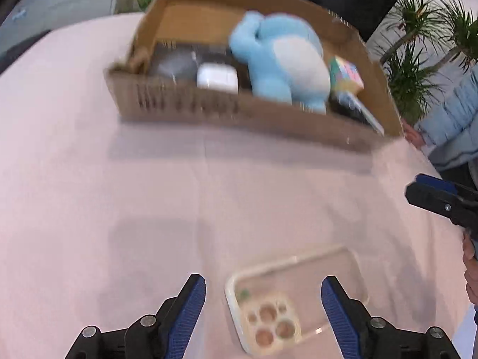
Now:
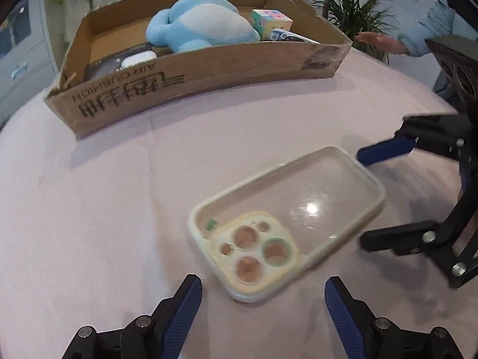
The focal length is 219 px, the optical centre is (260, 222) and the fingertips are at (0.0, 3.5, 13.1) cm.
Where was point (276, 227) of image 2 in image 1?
[290, 310]
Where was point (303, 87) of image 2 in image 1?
[346, 161]
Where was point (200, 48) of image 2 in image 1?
[282, 101]
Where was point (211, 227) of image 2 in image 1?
[244, 296]
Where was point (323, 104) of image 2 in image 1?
[357, 192]
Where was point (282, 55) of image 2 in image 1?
[343, 131]
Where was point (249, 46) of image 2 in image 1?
[322, 117]
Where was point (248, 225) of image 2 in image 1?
[272, 303]
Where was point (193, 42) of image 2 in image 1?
[276, 82]
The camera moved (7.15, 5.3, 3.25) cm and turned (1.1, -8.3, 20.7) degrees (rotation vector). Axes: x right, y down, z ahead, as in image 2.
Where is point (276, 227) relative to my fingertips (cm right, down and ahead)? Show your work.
Same point in image 1: (290, 310)
Lens distortion: too large to triangulate
Estimated depth ≈ 12.6 cm
Right of the camera = (x - centre x) · depth / focal length = (276 - 260) · 12.6 / 219 = 0.9 cm
Down from the camera = (y - centre y) · depth / focal length = (227 - 222) · 12.6 / 219 = 0.3 cm
From the fingertips = (right, down, depth) - fingertips = (0.9, 0.3, 12.6) - (0.0, 3.5, 13.1) = (0.9, -3.2, -0.5) cm
Is that point where the fingertips would close? no
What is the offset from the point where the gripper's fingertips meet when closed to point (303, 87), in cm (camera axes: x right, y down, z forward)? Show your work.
Same point in image 1: (346, 161)
Lens distortion: large, but it mostly cancels out here
Corrected for the turn = (346, 161) rotated by (-1.1, 8.3, -20.7) degrees = (355, 128)
Disparity in x = 355 - 303 = 52 px
Pixels from centre = 355 - 260 = 95 px
Depth = (focal length · move right - pixels from centre · move ahead) / disparity = (219 · 7.15 - 95 · 3.25) / 52 = (1565.85 - 308.75) / 52 = 1257.1 / 52 = 24.2 cm
Right of the camera ≈ 5.6 cm
Down from the camera ≈ -17.6 cm
From the fingertips = (right, down, depth) - fingertips = (5.6, -17.6, 24.2) - (0.0, 3.5, 13.1) = (5.6, -21.1, 11.1) cm
Is that point where the fingertips would close? no
